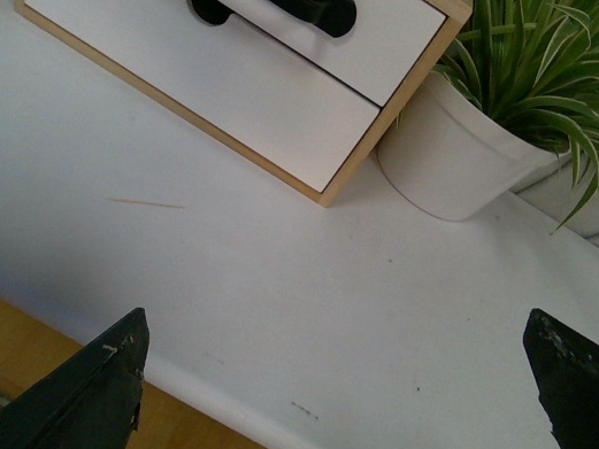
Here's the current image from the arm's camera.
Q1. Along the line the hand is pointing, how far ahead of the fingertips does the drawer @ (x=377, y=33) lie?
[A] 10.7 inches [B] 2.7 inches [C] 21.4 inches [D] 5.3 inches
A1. [A] 10.7 inches

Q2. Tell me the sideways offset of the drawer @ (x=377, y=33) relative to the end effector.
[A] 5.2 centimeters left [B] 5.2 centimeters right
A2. [B] 5.2 centimeters right

